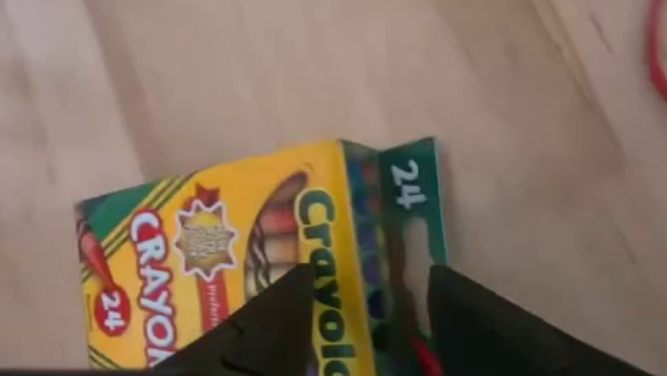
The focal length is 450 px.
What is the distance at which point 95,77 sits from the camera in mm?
180

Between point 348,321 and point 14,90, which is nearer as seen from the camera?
point 348,321

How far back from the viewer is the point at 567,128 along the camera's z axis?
0.345ft

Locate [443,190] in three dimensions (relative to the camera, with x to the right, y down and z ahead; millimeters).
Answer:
(29, 1, 118)

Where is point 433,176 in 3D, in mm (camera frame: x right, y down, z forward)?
(26, -3, 117)

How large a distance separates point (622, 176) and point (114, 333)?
14.4 cm

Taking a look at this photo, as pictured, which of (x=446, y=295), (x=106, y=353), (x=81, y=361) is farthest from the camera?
(x=81, y=361)

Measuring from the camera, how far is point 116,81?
17.5 cm

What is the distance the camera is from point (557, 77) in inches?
4.20

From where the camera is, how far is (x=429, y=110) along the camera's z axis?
0.394ft

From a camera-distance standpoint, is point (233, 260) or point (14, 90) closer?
point (233, 260)

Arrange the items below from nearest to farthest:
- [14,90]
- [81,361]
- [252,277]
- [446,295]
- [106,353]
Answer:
[446,295], [252,277], [106,353], [81,361], [14,90]

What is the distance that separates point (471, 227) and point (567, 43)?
5.0 cm

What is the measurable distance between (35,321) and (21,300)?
13mm

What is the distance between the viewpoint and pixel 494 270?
0.365 ft

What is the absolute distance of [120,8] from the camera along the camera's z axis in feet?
0.575

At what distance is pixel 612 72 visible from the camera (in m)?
0.102

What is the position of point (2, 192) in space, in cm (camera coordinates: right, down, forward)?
(-15.6, 0.2, 20.8)

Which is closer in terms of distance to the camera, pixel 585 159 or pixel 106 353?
pixel 585 159

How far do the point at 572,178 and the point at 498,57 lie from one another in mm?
35

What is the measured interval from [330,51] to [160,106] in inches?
2.77

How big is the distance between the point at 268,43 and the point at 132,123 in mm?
65

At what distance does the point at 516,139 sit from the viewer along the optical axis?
11.0 centimetres
